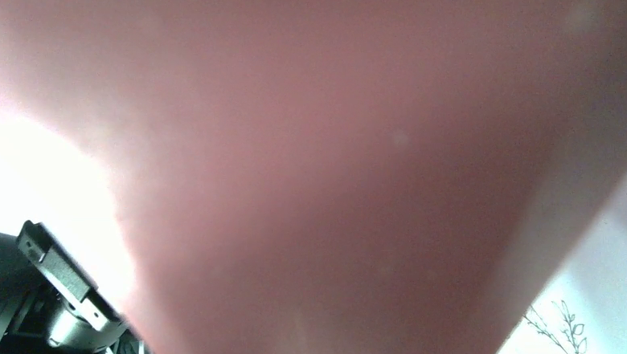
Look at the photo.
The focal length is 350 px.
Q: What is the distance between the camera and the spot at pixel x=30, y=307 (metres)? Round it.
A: About 0.22 m.
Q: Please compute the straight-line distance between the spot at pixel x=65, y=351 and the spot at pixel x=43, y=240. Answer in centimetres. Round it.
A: Around 13 cm.
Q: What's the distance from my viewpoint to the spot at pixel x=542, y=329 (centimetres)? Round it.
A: 12 cm, roughly.
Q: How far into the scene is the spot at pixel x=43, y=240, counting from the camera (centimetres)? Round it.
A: It's about 16 cm away.
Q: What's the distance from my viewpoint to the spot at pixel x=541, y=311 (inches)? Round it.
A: That's 5 in.
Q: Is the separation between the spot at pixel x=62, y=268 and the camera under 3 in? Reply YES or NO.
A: NO
